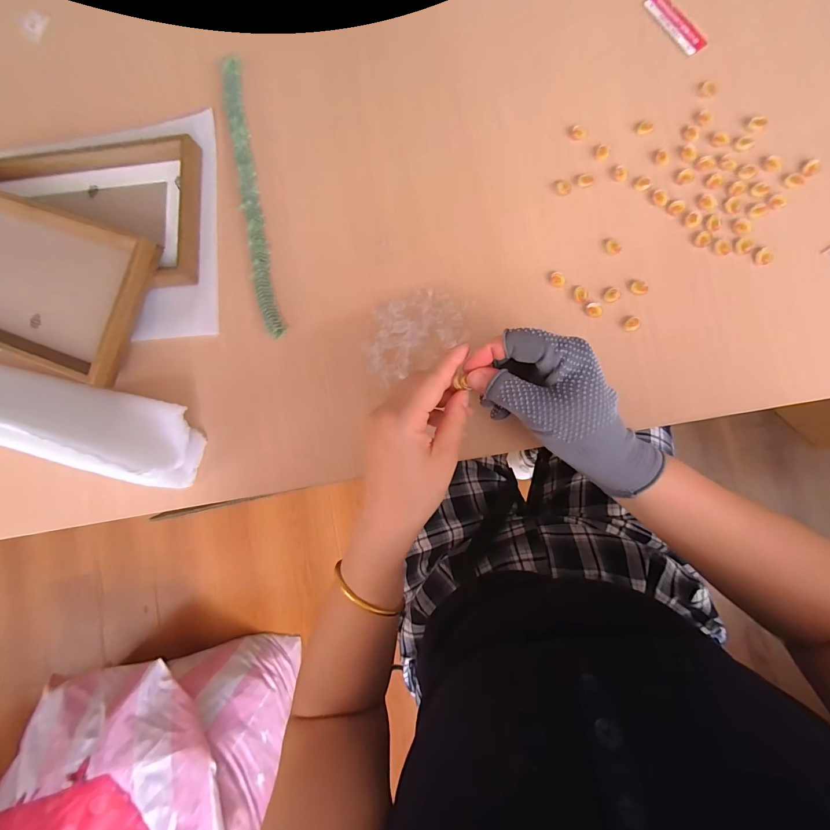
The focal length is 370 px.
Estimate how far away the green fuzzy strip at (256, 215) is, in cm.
37.8
